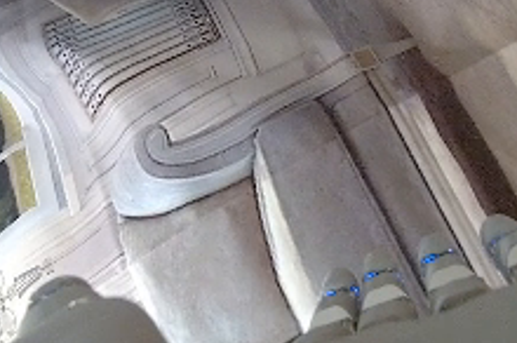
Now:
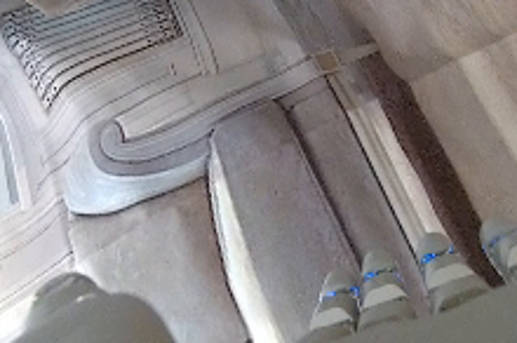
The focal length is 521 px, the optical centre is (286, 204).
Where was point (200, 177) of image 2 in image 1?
[247, 177]
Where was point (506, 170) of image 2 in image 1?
out of view
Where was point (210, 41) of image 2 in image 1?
[249, 43]
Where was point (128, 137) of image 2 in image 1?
[173, 140]
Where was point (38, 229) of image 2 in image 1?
[89, 232]
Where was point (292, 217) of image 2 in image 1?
[338, 213]
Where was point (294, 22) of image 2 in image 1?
[331, 20]
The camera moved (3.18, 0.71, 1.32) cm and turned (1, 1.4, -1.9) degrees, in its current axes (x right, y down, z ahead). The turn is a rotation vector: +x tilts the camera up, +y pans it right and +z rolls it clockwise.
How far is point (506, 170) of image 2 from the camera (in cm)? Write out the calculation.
Match in image 1: out of view, so can't triangulate
Depth by eye ≈ 49.3 cm
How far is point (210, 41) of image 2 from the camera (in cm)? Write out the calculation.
Match in image 1: (249, 43)
Lens distortion: small, but non-square pixels can throw off triangulation
Depth by eye ≈ 56.2 cm
